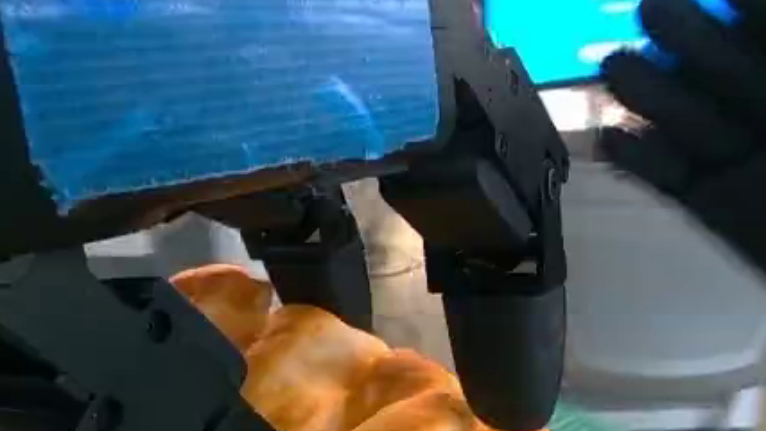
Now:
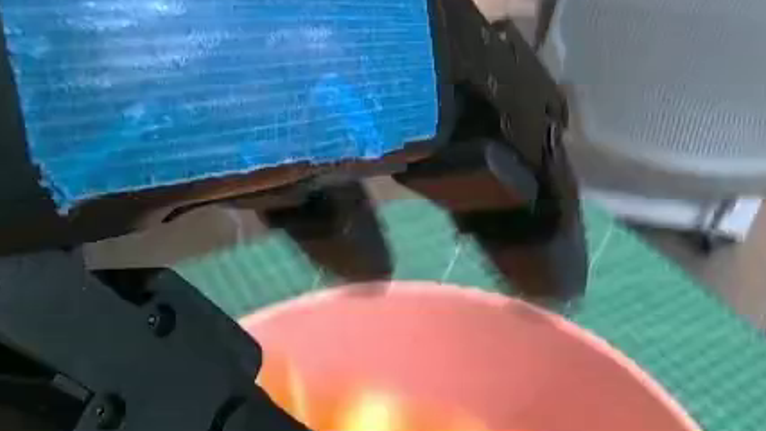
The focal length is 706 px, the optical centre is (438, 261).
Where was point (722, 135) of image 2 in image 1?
[699, 338]
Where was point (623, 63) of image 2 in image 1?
[596, 291]
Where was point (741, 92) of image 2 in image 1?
[705, 298]
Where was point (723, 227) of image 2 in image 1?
[729, 423]
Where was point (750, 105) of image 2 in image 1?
[716, 307]
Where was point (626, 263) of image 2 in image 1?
out of view
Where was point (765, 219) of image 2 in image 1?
out of view
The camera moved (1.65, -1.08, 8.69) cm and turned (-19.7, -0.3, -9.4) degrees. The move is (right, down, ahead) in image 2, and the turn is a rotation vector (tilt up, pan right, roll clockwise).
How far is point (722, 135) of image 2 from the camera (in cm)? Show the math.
Same point in image 1: (699, 338)
Lens distortion: small
Without the rotation = (699, 338) rotated by (19.7, 0.3, 9.4) degrees = (710, 136)
Shift in x = 710 - 722 = -12 px
Pixels from centre = 710 - 438 = 272 px
Depth = (focal length * move right - pixels from centre * move ahead) / shift = (706 * 1.65 - 272 * 8.69) / (-12) = (1164.9 - 2363.68) / (-12) = -1198.78 / (-12) = 99.9 cm
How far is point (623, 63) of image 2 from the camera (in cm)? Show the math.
Same point in image 1: (596, 291)
Lens distortion: small
Without the rotation = (596, 291) rotated by (19.7, 0.3, 9.4) degrees = (619, 70)
Shift in y = 70 - 63 = 7 px, too small to triangulate
Estimated depth ≈ 99.6 cm
